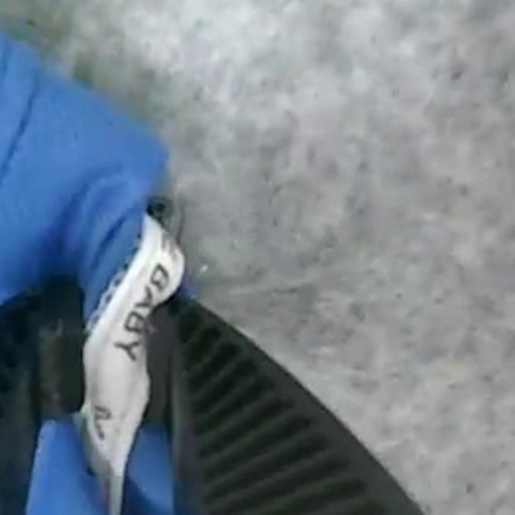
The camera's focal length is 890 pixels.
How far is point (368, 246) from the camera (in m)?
0.13
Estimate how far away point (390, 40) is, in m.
0.12
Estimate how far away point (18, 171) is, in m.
0.12
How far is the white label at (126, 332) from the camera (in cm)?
12.9
